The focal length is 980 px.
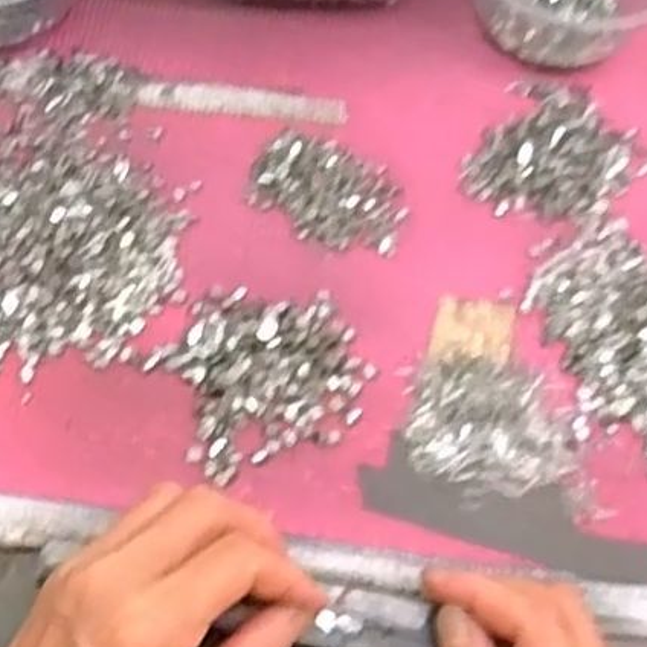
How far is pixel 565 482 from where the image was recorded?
418mm

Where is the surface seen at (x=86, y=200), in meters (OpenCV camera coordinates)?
(-0.111, -0.057, 0.450)

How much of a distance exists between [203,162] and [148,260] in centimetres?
6.2

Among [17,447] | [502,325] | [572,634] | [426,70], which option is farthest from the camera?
[426,70]

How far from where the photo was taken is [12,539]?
390 millimetres

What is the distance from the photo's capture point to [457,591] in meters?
0.36

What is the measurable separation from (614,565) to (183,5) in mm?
347

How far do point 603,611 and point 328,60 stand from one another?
29.9 cm

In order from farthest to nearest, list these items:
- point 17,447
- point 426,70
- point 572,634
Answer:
point 426,70
point 17,447
point 572,634

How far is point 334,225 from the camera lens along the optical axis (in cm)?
46.2

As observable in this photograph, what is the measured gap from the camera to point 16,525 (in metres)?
0.39

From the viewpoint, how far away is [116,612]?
30.7 cm

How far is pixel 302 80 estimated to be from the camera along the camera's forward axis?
0.51 m

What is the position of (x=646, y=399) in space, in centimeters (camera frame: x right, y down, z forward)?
(14.0, 3.2, 43.5)

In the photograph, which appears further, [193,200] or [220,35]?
[220,35]

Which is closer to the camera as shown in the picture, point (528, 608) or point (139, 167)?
point (528, 608)

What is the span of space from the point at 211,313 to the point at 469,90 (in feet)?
0.62

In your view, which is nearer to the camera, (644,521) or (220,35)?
(644,521)

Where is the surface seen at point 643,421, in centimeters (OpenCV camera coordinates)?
(13.7, 4.2, 43.2)

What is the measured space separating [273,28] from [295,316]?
0.18 meters

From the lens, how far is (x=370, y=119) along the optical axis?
49.9cm

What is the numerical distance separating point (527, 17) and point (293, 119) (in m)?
0.14

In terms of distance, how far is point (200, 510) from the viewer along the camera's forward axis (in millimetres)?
343
